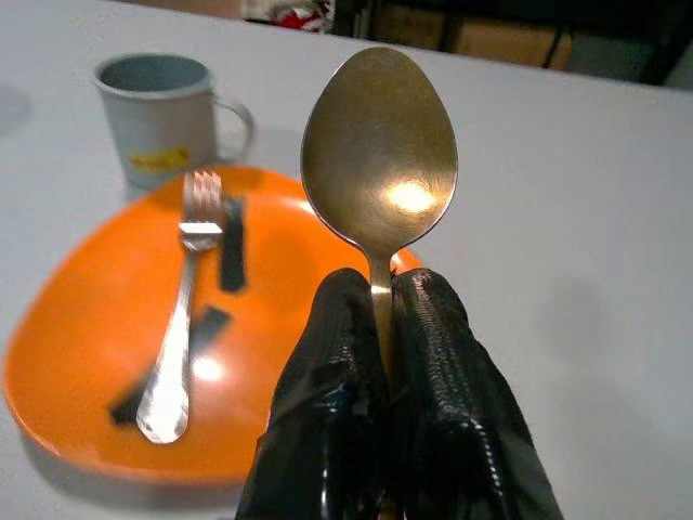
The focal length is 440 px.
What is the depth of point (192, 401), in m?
0.22
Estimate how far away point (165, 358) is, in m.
0.23
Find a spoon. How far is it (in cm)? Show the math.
Position in the image: (379, 158)
Endpoints: (334, 232), (457, 176)
Size in the image = √((457 - 334)² + (232 - 176)²) = 135 px
Real size ≈ 3.9 cm
Depth = focal length × real size / size in the image = 440 × 3.9 / 135 = 12.7 cm
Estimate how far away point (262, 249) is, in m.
0.30
